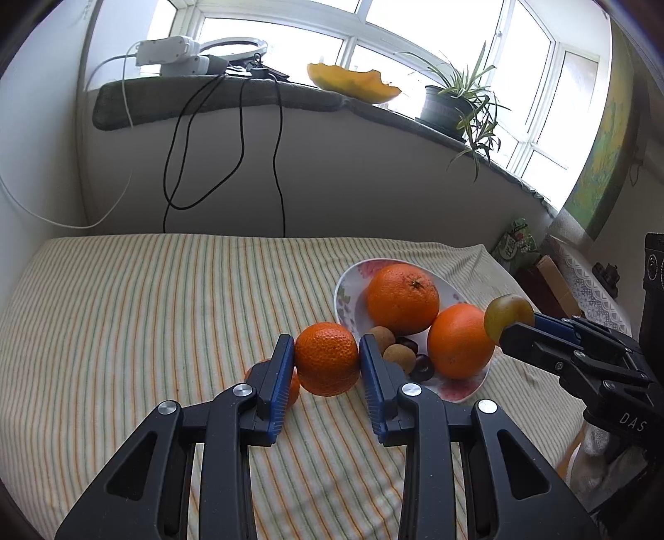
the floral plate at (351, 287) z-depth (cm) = 25
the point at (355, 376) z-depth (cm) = 11
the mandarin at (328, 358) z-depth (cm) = 11
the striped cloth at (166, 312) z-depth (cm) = 20
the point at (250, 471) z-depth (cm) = 12
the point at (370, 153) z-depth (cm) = 43
